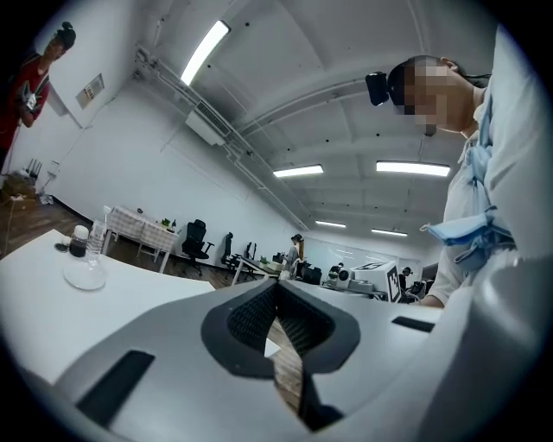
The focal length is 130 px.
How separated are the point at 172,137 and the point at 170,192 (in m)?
1.227

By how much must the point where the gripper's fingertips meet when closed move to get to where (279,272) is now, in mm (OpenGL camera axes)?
(59, -1015, -2343)

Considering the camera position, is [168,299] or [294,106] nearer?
[168,299]

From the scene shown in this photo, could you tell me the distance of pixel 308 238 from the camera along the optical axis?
238.47 inches

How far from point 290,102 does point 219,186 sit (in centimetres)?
255.5

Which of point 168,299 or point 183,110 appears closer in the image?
point 168,299

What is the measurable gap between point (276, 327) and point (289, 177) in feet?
13.463

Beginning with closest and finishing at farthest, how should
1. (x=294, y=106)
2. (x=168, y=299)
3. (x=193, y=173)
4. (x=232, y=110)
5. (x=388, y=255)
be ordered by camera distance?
1. (x=168, y=299)
2. (x=294, y=106)
3. (x=232, y=110)
4. (x=193, y=173)
5. (x=388, y=255)

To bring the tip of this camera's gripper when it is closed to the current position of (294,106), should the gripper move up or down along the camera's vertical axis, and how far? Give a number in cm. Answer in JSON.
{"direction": "up", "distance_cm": 206.9}

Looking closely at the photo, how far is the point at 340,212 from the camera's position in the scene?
4.895 m

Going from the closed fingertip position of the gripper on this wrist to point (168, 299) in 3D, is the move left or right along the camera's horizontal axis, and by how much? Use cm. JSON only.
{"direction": "left", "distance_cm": 43.8}

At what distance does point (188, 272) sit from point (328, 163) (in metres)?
4.138

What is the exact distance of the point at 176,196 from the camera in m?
2.480

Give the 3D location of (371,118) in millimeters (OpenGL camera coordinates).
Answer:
(1662, 1729, -1637)

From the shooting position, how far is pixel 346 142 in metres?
2.334

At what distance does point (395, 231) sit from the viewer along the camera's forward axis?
3266 mm

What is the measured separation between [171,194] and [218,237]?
5.239 feet

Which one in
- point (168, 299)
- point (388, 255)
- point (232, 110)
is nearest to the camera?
point (168, 299)

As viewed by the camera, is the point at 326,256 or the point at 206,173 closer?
the point at 206,173

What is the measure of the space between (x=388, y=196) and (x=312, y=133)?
2.936 m

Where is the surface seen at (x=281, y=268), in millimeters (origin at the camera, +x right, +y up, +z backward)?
(105, -1030, -2583)

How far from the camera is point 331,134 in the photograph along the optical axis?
232.1cm

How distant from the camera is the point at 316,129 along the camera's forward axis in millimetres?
2359

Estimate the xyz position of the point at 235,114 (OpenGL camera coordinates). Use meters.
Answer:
(-0.886, 2.268, -2.351)

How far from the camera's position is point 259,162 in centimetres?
349.8

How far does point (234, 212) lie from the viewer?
3703mm

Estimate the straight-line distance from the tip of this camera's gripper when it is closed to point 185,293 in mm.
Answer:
659
